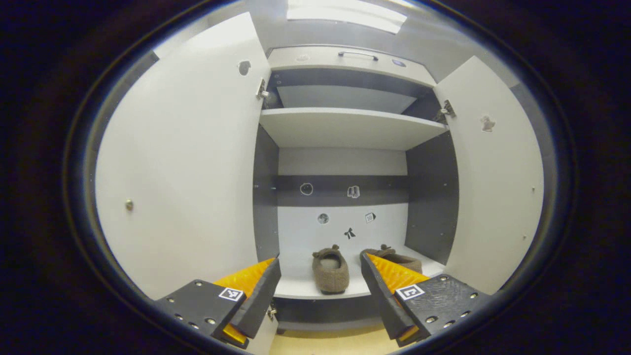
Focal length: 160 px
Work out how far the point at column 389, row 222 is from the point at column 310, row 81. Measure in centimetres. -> 62.6 centimetres
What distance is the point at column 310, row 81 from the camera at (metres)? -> 0.408 metres
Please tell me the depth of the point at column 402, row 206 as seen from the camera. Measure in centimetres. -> 54.5 centimetres
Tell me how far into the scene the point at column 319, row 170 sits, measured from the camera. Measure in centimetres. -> 53.6 centimetres
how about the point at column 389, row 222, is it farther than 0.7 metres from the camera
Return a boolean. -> false
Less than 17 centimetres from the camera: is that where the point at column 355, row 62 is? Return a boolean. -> false
